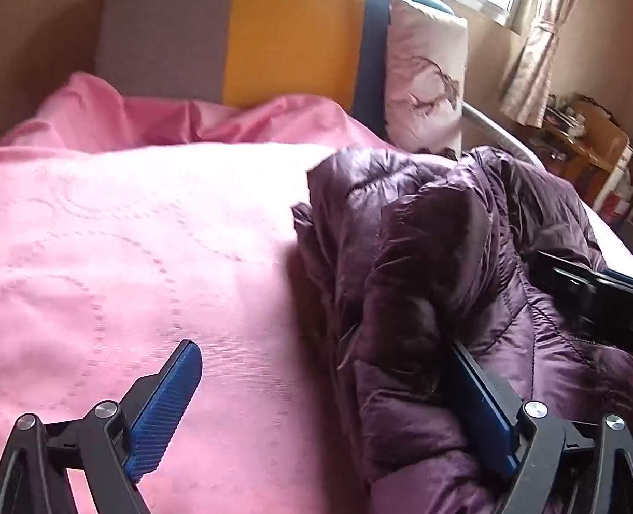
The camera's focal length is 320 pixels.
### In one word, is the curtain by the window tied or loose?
Tied

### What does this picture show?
A robot gripper with blue pads is at a bed with pink covers, where a shiny dark purple quilted garment lies, with a pillow and a striped headboard behind it.

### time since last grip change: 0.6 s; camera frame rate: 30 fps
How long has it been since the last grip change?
0.6 s

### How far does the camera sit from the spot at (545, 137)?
1371 mm

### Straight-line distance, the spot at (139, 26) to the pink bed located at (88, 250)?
775 mm

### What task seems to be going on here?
Handling or folding a garment

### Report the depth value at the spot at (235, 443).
132 mm

